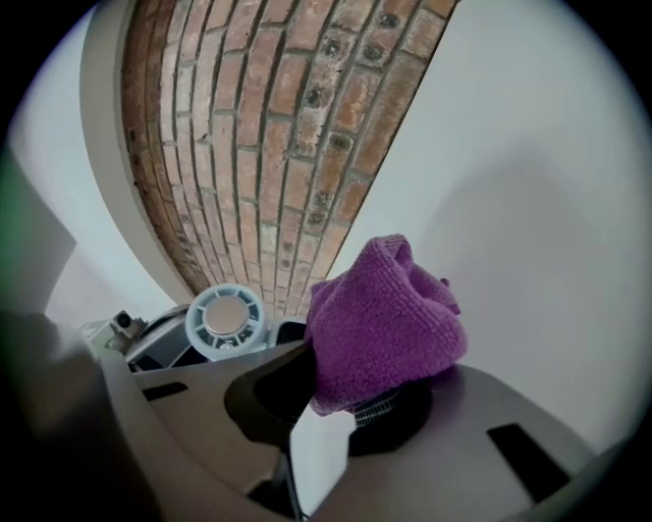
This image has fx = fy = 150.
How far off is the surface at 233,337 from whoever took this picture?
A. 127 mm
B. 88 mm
B.
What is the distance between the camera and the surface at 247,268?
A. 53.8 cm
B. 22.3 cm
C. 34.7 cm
A.
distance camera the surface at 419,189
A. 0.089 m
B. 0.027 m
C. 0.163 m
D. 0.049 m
C.
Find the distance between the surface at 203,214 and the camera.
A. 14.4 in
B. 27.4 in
A.
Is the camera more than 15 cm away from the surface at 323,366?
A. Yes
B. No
B.
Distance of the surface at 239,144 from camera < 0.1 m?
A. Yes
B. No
B.
